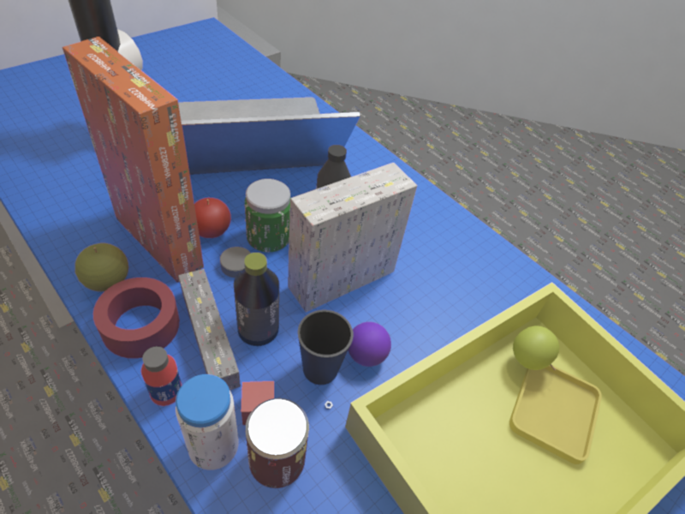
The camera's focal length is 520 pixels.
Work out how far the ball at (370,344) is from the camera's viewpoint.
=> Depth: 29.6 inches.
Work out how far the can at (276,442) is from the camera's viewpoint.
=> Depth: 23.5 inches.
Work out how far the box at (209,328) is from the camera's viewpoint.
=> Depth: 30.0 inches.
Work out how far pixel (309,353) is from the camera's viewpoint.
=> Depth: 27.2 inches.
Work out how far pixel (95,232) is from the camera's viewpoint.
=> Depth: 36.2 inches.
